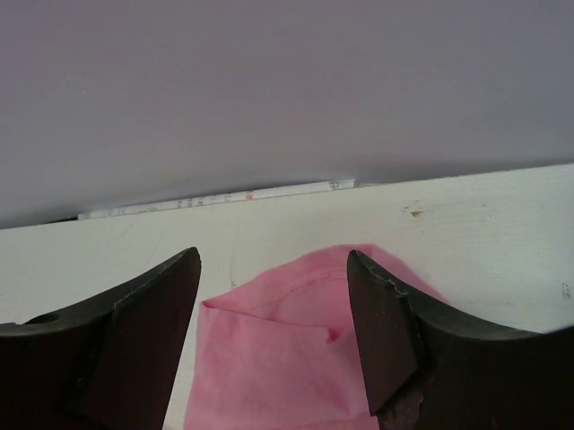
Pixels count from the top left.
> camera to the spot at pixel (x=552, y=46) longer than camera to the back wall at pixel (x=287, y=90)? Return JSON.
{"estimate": false}
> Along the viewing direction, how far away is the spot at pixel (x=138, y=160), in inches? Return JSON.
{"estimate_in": 10.1}
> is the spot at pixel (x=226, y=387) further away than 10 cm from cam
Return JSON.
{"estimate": true}
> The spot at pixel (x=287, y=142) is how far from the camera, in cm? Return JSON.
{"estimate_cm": 21.6}
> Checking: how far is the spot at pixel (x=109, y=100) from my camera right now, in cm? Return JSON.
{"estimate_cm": 19.1}
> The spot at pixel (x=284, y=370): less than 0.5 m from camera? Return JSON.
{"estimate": true}
